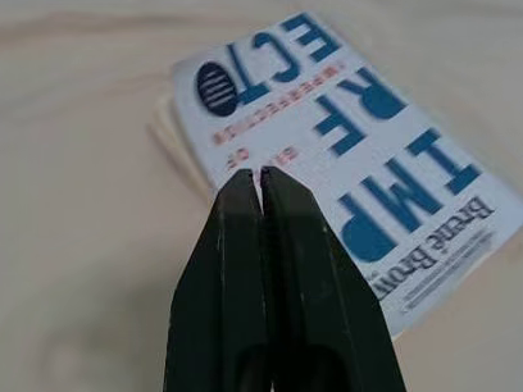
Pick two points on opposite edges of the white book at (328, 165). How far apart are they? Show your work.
Actual size ≈ 18.9 cm
Opposite edges: (203, 52), (458, 282)
Size in pixels = √((458 − 203)² + (282 − 52)²) = 343 px
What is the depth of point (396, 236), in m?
0.284
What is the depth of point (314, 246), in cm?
7.8
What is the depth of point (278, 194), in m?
0.092
